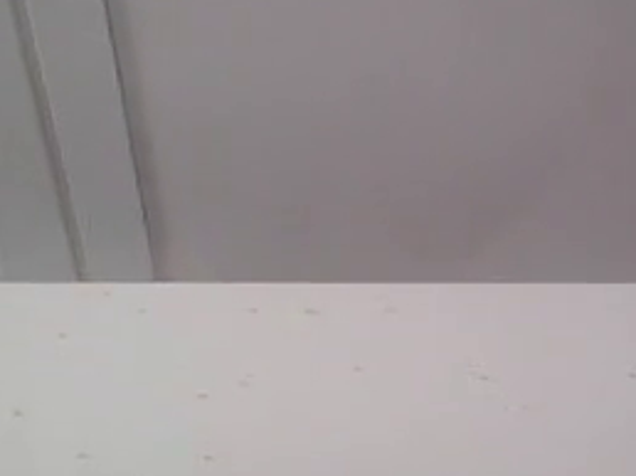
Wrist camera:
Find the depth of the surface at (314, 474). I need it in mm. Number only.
374
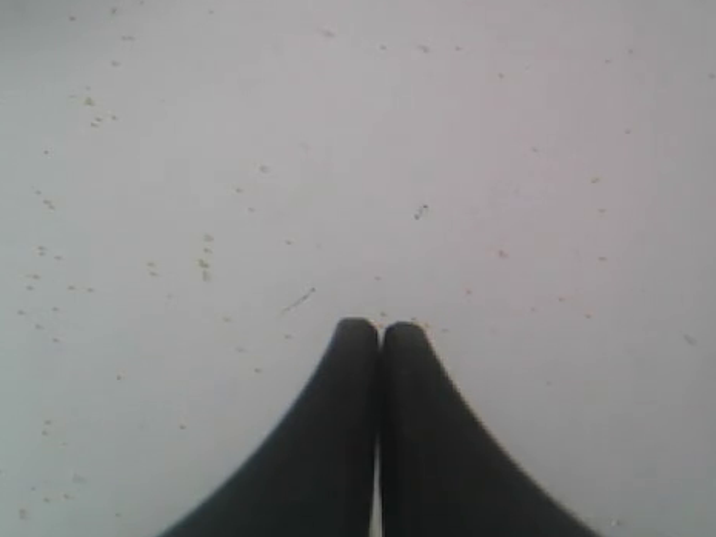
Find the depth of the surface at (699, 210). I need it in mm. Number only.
319
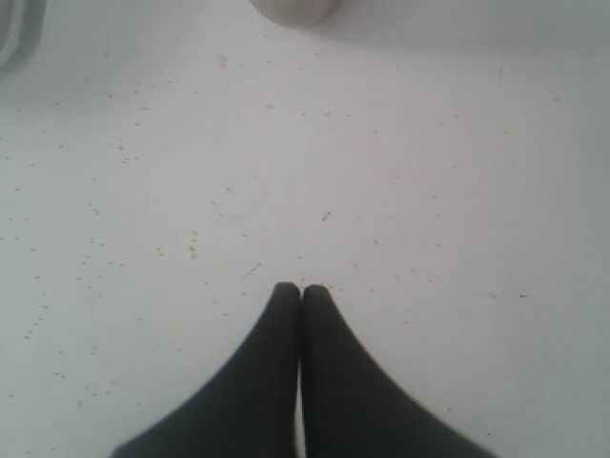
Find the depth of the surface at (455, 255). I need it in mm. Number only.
321
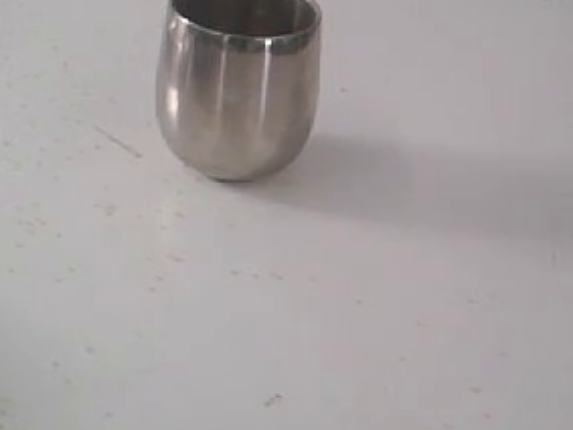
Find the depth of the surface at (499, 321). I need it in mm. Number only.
400
